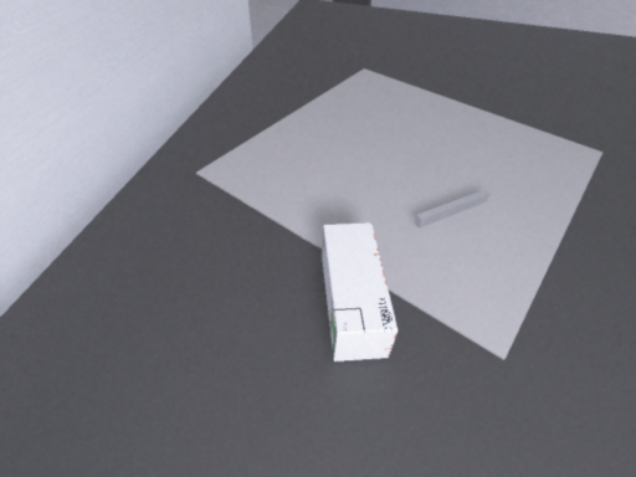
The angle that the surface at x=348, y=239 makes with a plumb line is 90°.
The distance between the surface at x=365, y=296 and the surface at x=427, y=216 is 15 centimeters.
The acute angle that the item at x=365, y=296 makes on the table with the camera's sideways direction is 85°.
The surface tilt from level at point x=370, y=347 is 90°.
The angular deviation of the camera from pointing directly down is 42°.
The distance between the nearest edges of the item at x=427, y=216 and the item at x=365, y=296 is 7 centimeters.
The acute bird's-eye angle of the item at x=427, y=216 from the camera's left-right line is 27°.
